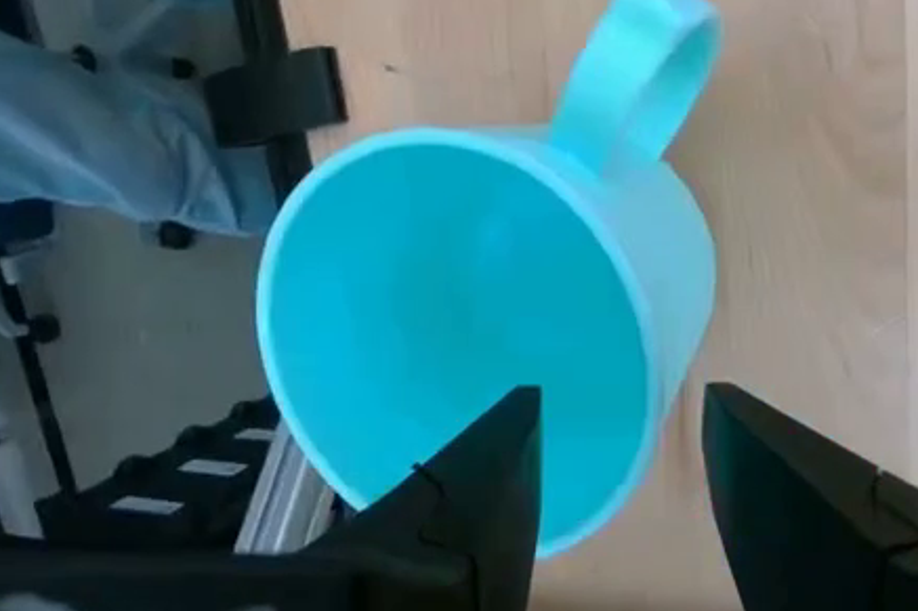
Operator: Which direction, left or right from the camera's perspective, does the handle at (641, 45) travel if someone pushes it directly away from the bright blue mug at (490, 313)?
Robot: right
Operator: To guide a person at the camera from the bright blue mug at (490, 313) to the handle at (641, 45), do I say go left or right?
Robot: right
Operator: If the rule is 'grab the handle at (641, 45) unless it is closer to the camera than the bright blue mug at (490, 313)', should the handle at (641, 45) be grabbed?
Robot: no
